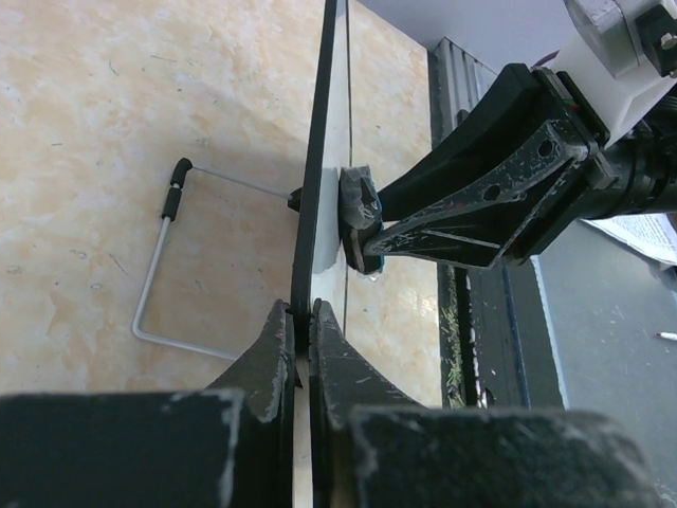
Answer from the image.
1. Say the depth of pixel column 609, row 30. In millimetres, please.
184 millimetres
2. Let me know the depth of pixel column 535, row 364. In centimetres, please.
48.6 centimetres
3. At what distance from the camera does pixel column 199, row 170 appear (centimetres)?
37.2 centimetres
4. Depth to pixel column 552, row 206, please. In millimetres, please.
239 millimetres
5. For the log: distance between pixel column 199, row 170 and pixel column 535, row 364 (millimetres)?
385 millimetres
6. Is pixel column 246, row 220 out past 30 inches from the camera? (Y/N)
N
